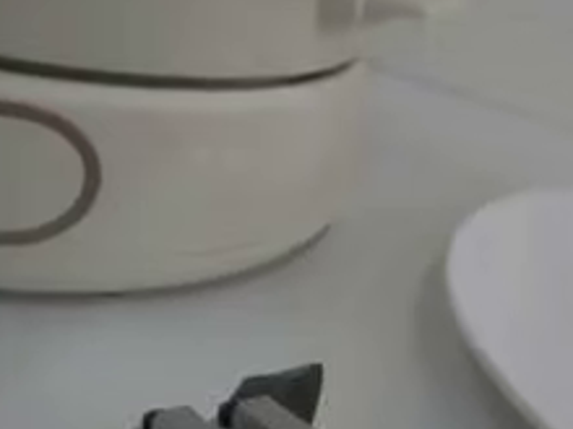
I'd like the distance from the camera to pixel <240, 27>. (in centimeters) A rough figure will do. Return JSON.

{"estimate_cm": 31}

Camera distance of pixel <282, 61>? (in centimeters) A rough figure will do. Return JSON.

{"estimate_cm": 33}

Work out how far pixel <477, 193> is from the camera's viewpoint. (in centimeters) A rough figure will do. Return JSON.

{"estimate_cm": 52}

